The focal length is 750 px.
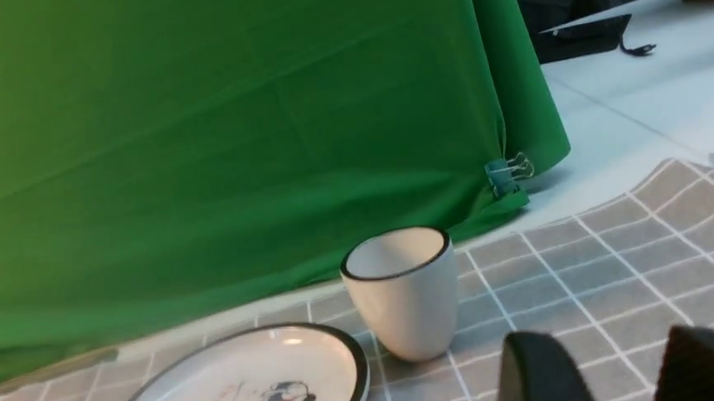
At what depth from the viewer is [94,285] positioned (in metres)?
0.677

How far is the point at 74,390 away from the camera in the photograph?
0.629m

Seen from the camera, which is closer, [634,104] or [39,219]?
[39,219]

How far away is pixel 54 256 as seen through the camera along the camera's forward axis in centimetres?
66.7

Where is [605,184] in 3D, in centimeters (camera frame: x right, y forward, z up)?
(22.6, 69.3, 1.5)

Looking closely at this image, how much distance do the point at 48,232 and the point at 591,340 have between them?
1.511 ft

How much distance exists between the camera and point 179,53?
0.624m

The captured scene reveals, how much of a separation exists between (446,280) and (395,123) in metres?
0.201

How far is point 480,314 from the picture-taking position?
0.554 m

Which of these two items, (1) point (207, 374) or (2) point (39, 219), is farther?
(2) point (39, 219)

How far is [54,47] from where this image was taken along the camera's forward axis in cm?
61.4

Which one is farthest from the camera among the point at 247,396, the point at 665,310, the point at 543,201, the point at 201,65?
the point at 543,201

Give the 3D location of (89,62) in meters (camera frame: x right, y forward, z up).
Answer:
(-0.223, 0.620, 0.115)

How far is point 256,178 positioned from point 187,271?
0.353ft

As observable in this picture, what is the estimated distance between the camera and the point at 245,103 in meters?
0.641

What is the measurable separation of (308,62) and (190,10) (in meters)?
0.106

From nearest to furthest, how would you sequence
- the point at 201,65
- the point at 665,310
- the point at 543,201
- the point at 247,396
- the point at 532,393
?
1. the point at 532,393
2. the point at 665,310
3. the point at 247,396
4. the point at 201,65
5. the point at 543,201

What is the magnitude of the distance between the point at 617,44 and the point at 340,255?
649 millimetres

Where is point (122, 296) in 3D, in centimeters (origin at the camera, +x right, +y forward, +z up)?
(-21.4, 68.2, -8.8)

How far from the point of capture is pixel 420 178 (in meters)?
0.673

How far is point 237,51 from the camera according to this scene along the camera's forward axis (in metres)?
0.628

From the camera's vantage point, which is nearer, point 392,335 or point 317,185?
point 392,335

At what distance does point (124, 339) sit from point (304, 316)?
0.589 feet
